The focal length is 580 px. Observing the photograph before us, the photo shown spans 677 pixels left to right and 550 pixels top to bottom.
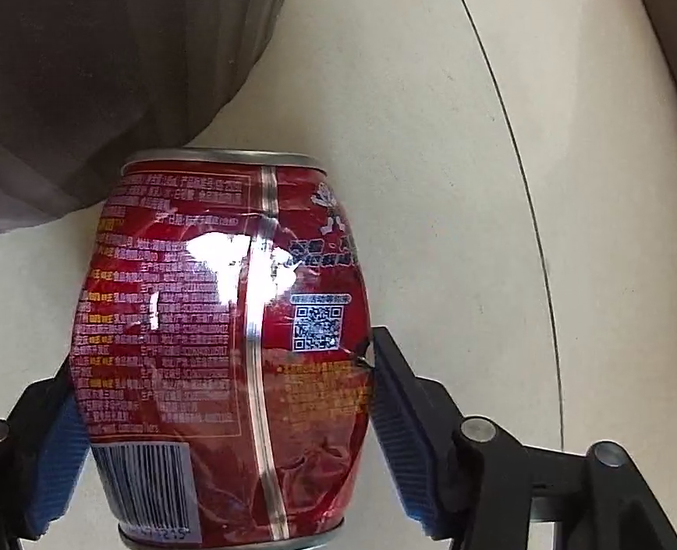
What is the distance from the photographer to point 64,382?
76 mm

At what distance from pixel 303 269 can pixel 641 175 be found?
0.495 ft

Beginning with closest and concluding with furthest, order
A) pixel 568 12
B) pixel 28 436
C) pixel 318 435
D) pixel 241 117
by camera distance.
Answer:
pixel 28 436
pixel 318 435
pixel 241 117
pixel 568 12

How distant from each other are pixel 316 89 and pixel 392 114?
0.080ft

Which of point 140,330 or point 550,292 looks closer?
point 140,330

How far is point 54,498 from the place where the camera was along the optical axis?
0.201 feet

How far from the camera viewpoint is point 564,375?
13.8cm

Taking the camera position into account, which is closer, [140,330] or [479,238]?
[140,330]

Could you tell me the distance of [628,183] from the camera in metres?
0.15

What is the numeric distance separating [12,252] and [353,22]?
5.12 inches

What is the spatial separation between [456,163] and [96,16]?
0.11 meters

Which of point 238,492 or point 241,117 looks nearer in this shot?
point 238,492

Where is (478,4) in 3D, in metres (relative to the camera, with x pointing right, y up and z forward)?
(0.054, 0.092, 0.146)

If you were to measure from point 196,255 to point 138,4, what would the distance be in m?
0.04

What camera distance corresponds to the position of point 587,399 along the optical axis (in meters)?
0.14

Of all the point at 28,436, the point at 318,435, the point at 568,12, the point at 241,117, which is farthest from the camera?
the point at 568,12

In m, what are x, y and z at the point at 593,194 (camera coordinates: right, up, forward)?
(0.090, 0.024, 0.148)

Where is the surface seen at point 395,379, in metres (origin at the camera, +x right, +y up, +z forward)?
(0.011, -0.020, 0.088)

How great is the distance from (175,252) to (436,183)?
0.278 ft

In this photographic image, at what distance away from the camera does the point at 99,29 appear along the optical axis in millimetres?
62

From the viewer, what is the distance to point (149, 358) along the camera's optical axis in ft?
0.25

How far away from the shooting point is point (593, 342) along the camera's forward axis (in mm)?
142

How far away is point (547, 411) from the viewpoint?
135 mm
